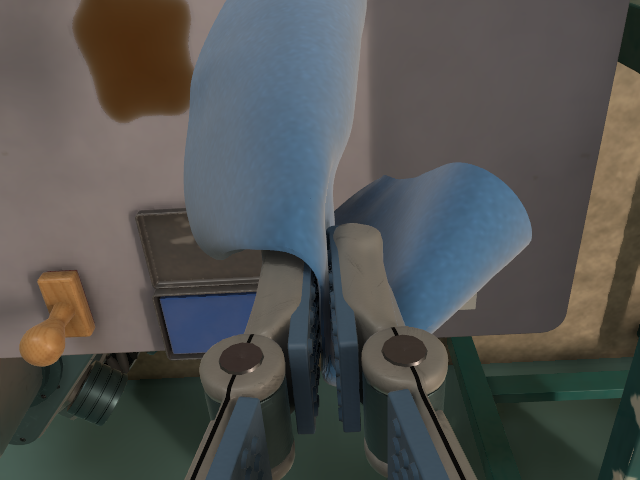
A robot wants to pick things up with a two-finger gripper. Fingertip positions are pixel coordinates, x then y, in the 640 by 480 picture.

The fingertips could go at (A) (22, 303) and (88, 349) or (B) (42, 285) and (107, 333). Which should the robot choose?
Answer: A

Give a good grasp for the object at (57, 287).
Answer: [[22, 299], [70, 362]]

